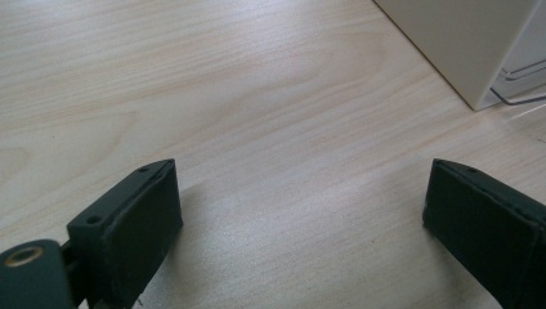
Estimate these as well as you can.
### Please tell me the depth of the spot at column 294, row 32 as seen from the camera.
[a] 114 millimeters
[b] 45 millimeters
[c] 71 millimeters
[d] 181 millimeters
[d]

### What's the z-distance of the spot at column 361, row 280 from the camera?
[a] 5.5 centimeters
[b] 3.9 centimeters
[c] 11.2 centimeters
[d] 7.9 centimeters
[c]

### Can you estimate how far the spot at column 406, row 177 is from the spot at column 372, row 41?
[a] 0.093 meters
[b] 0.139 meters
[a]

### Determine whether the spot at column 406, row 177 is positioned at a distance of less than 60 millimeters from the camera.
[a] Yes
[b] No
[b]

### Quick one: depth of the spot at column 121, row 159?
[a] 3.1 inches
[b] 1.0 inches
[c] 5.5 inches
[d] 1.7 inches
[c]

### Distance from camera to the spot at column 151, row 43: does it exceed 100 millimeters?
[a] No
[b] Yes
[b]

